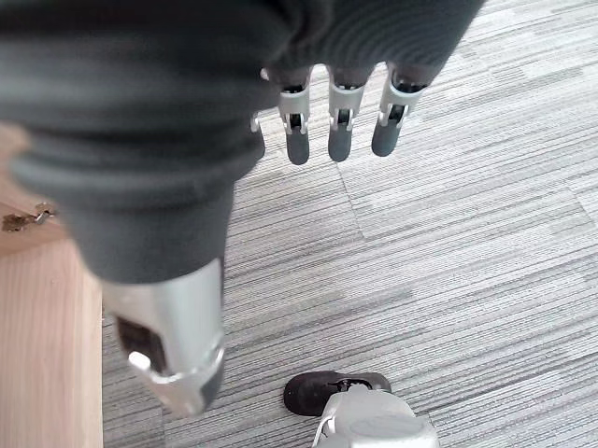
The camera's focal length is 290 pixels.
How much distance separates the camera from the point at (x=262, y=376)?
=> Relative to the camera, the point at (x=262, y=376) sits at a depth of 52.3 centimetres.
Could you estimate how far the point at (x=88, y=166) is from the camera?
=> From where the picture was taken, the point at (x=88, y=166) is about 5.5 centimetres away.
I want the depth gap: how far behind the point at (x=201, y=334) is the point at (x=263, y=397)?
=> The distance from the camera to the point at (x=263, y=397) exceeds that to the point at (x=201, y=334) by 43.2 centimetres.
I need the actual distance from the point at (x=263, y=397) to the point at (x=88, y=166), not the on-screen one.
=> The distance separating the point at (x=263, y=397) and the point at (x=88, y=166) is roughly 54.1 centimetres.
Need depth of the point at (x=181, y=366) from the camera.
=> The range from the camera to the point at (x=181, y=366) is 8.3 centimetres.
